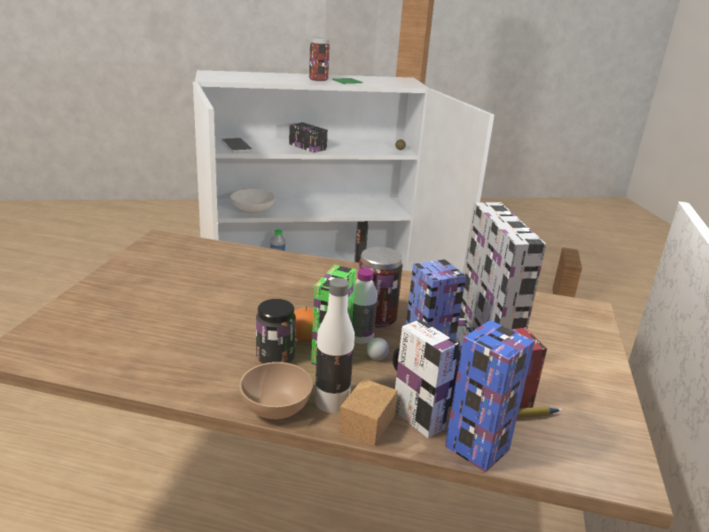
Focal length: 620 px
<question>What's the z-distance of the bottle at x=364, y=307 from the camera? In centimetres, please. Just the number.</question>
<answer>118.8</answer>
<question>What's the z-distance of point x=458, y=254 from the camera? In centimetres, please. Just the number.</question>
<answer>203.6</answer>
<question>What's the z-distance of the box at x=368, y=411 from the camera? In centimetres, please. Just the number.</question>
<answer>95.8</answer>
<question>What's the z-distance of the marker at x=536, y=411 from the camera? In centimetres, please. Just the number.</question>
<answer>105.0</answer>
<question>What's the z-distance of point x=359, y=359 from the camera? In centimetres, please. Just the number.</question>
<answer>117.6</answer>
<question>What's the z-distance of point x=264, y=391 from the camera? In centimetres, please. Just the number.</question>
<answer>105.6</answer>
